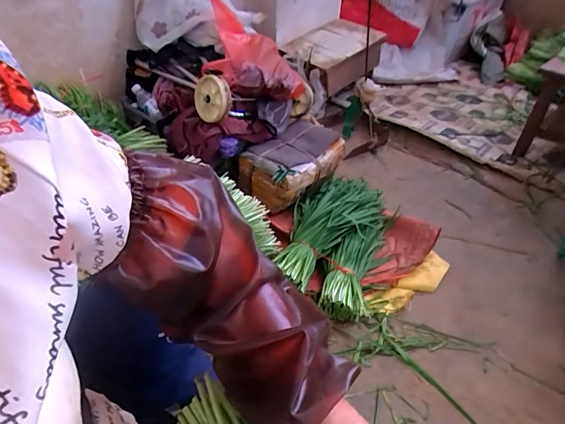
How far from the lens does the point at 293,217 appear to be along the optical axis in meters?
1.335

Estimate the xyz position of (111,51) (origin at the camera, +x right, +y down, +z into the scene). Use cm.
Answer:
(-58.1, -54.6, 132.8)

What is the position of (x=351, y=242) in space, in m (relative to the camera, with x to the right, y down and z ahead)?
(0.205, 0.092, 1.175)

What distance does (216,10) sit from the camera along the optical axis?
4.094 ft

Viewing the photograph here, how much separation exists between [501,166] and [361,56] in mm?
793

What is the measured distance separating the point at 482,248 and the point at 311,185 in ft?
2.008

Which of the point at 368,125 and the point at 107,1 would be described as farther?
the point at 368,125

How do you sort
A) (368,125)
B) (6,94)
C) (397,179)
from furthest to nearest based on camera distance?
(368,125) → (397,179) → (6,94)

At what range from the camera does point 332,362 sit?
0.981ft

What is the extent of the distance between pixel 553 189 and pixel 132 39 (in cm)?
166.6

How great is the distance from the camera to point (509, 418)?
867 mm

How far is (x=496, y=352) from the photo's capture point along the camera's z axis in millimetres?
1005

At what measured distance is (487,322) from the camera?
1.089 meters

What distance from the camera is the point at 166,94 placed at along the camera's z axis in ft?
3.989

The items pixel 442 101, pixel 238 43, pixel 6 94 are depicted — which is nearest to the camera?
pixel 6 94

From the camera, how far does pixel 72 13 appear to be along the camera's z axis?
1.183 m

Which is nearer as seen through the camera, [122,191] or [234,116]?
[122,191]

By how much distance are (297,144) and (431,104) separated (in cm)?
124.5

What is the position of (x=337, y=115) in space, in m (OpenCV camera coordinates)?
(0.266, -0.468, 1.911)

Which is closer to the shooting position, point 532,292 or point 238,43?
point 532,292

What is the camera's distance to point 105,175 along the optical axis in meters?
0.238

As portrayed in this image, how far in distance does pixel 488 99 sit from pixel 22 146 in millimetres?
2463

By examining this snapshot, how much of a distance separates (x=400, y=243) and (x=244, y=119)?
0.639 meters
